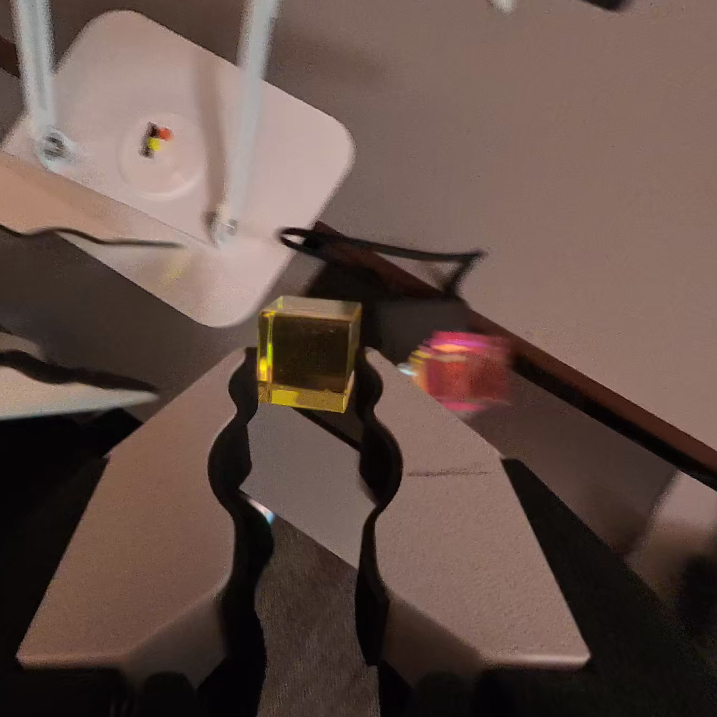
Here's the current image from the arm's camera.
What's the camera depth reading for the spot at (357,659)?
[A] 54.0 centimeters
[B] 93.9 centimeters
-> [B] 93.9 centimeters
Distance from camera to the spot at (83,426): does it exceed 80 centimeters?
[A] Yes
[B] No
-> [B] No
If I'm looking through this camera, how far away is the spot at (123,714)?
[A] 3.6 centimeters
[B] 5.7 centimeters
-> [B] 5.7 centimeters
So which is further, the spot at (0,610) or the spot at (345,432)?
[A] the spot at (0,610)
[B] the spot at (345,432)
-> [B] the spot at (345,432)
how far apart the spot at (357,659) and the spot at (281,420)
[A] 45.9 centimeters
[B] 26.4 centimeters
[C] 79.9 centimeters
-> [C] 79.9 centimeters
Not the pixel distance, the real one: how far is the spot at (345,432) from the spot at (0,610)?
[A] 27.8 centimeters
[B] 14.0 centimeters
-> [A] 27.8 centimeters
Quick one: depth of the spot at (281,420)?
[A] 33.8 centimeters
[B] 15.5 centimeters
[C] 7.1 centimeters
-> [A] 33.8 centimeters
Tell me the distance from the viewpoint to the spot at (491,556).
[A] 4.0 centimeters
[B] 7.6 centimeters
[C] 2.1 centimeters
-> [B] 7.6 centimeters
